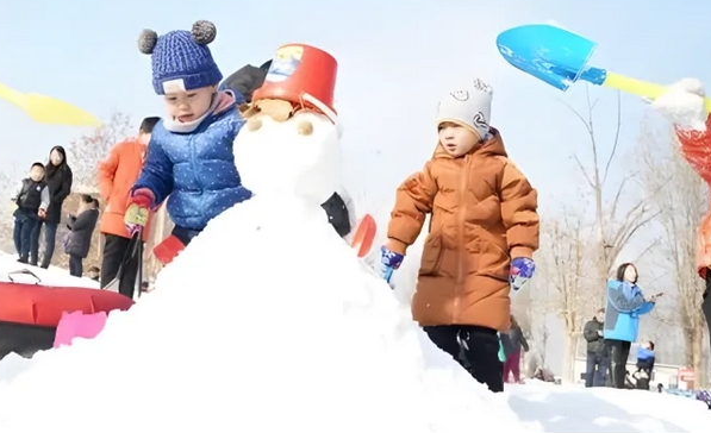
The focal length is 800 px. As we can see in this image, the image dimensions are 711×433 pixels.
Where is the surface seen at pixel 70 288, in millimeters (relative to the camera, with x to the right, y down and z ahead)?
(-1424, 360, 4025)

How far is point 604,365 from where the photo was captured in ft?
30.1

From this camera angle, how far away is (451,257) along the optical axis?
342cm

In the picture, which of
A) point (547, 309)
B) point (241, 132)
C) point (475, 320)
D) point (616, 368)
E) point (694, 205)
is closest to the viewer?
point (241, 132)

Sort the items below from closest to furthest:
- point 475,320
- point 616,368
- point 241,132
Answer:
point 241,132
point 475,320
point 616,368

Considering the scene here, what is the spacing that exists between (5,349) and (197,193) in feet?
4.03

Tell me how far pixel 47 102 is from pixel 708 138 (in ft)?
7.50

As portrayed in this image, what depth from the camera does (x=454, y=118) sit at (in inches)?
139

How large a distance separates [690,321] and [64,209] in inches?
666

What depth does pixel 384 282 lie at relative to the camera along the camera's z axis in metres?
2.06

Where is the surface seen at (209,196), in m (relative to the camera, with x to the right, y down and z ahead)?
(-0.64, -0.09, 3.53)

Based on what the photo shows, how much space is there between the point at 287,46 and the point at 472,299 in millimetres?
1356

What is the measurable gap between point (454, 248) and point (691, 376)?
15156mm

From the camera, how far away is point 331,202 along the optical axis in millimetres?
3893

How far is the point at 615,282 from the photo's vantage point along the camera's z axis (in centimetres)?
770

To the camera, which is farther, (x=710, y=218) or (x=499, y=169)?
(x=499, y=169)

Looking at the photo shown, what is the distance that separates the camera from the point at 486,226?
3437mm

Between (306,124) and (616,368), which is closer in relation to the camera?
(306,124)

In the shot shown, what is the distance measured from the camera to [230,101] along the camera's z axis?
12.0 ft

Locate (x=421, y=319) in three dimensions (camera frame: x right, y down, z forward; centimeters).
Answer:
(29, 45, 348)

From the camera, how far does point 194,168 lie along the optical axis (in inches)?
139

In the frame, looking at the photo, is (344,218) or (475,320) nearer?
(475,320)

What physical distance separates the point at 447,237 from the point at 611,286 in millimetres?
4632
